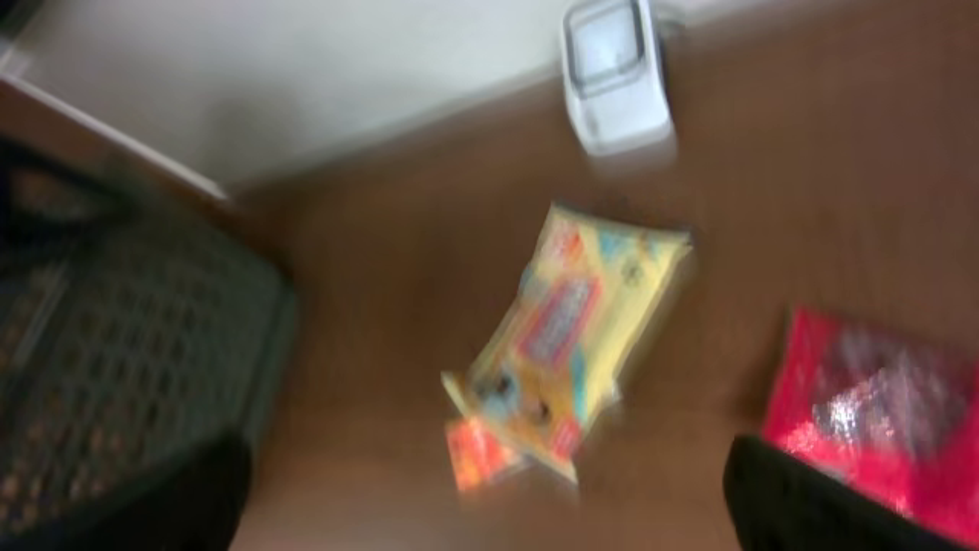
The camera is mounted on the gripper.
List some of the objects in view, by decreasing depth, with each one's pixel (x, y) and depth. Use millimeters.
- gray plastic basket: [120, 355], 506 mm
- yellow snack packet: [591, 286], 421 mm
- red plastic packet: [894, 418], 283 mm

